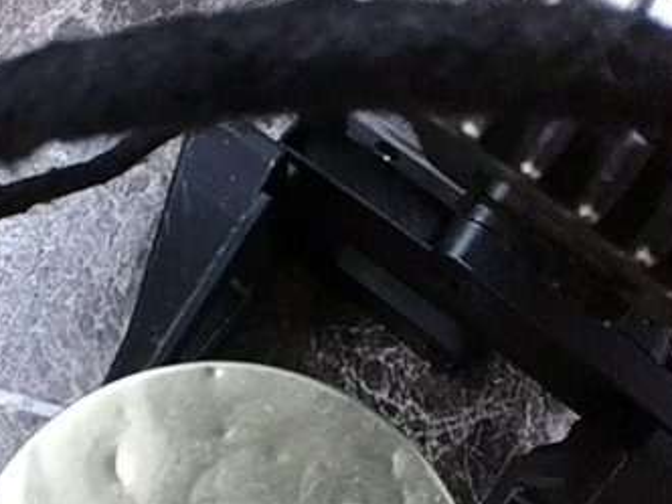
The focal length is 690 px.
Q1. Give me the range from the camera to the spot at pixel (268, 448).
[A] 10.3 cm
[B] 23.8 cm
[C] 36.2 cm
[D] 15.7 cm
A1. [A]

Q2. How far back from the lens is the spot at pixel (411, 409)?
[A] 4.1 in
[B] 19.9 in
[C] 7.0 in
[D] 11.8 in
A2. [C]

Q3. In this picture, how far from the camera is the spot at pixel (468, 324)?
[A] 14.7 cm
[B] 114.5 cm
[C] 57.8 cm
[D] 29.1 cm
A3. [A]

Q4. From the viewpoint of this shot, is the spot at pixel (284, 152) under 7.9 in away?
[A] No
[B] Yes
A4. [B]

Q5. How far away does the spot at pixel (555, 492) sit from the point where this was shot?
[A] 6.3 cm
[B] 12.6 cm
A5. [B]

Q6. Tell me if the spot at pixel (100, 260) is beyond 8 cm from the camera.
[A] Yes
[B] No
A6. [A]

